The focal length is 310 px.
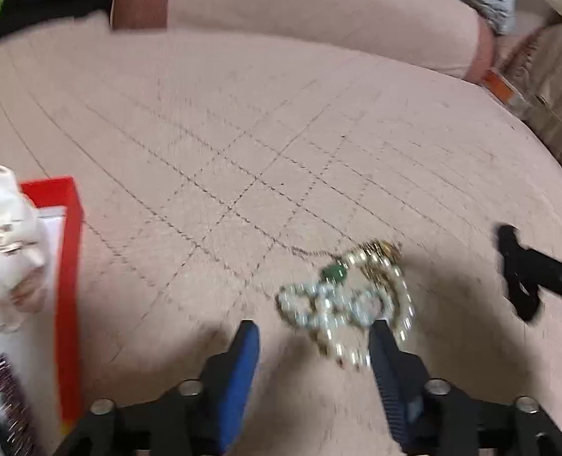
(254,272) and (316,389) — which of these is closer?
(316,389)

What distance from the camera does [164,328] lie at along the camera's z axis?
0.453 ft

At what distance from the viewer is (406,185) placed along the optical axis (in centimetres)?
25.0

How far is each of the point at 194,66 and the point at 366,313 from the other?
11.83 inches

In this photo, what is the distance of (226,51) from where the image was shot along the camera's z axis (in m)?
0.34

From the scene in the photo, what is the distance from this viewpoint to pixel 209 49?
33.5 cm

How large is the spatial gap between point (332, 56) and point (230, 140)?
28.2cm

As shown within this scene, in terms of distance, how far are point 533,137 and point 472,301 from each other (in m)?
0.57

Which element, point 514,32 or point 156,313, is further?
point 514,32

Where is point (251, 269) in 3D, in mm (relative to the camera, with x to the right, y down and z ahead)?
(-17, 23, 169)

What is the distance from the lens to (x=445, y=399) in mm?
62

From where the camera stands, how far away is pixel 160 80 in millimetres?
267

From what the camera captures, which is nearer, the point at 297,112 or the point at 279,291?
the point at 279,291

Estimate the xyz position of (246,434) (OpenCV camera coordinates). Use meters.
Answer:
(-0.018, 0.092, 0.115)

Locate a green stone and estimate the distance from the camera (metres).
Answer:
[334, 273], 0.177 metres

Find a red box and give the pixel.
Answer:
(68, 275)

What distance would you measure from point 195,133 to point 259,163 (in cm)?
5.9

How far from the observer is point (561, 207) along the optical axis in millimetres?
333

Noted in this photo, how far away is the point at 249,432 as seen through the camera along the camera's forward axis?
11.6cm
